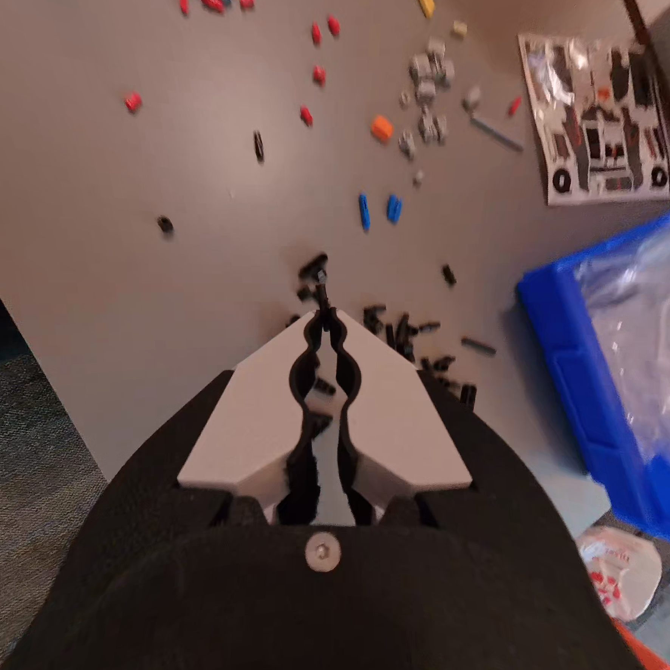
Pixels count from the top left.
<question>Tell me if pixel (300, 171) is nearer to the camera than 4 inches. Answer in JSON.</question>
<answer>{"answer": false}</answer>
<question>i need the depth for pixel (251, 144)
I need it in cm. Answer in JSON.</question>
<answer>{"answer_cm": 21.1}</answer>
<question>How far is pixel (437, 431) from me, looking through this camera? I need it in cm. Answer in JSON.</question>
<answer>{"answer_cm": 7.5}</answer>
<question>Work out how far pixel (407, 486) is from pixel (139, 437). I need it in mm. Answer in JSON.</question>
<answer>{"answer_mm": 183}</answer>
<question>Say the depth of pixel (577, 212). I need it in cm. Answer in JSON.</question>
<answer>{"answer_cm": 28.6}</answer>
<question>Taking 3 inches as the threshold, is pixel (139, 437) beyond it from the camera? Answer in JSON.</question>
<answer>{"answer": true}</answer>
